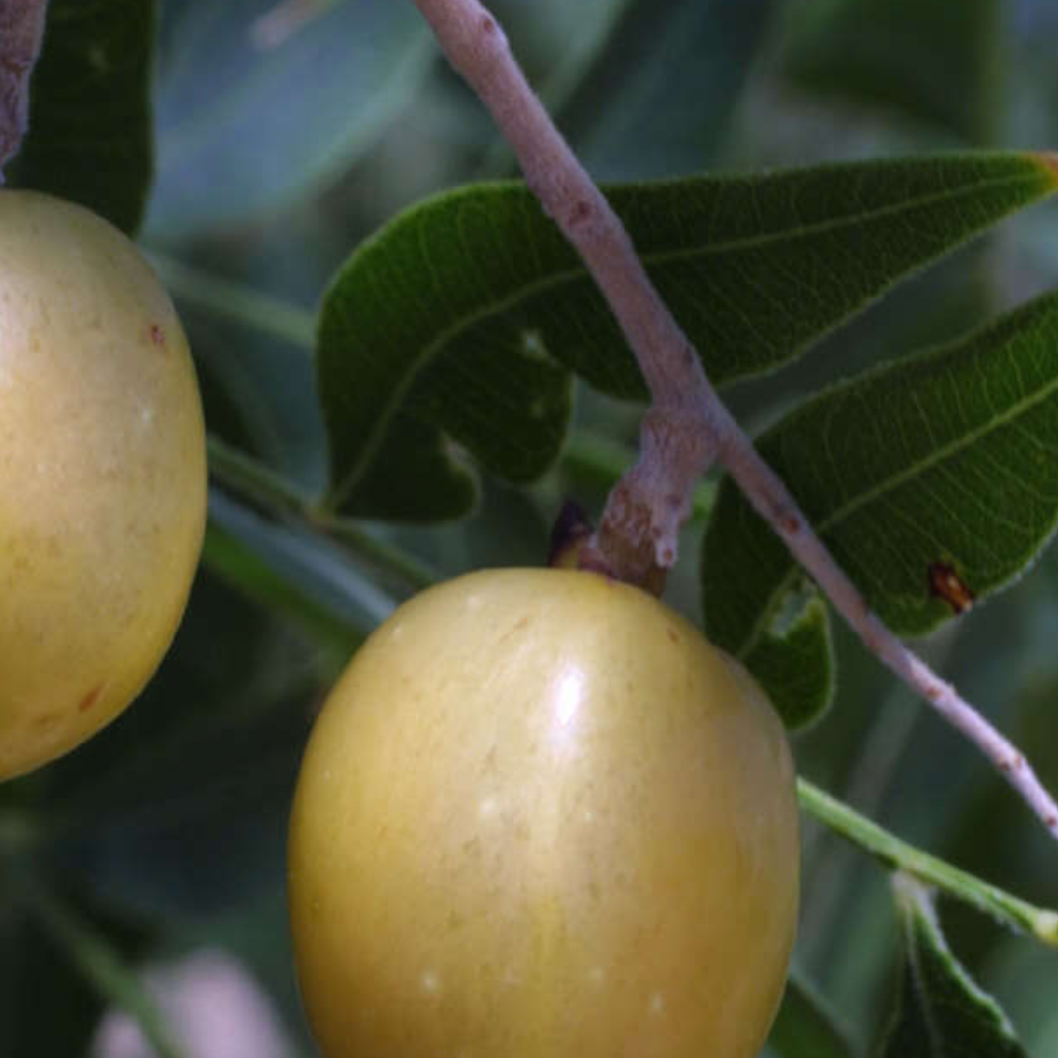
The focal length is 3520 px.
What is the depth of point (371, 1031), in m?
0.147
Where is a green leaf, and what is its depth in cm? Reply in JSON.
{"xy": [543, 321], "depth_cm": 16.7}
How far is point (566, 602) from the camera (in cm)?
14.8
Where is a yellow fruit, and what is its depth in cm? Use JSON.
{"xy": [542, 897], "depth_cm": 14.3}
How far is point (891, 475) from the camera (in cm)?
16.1
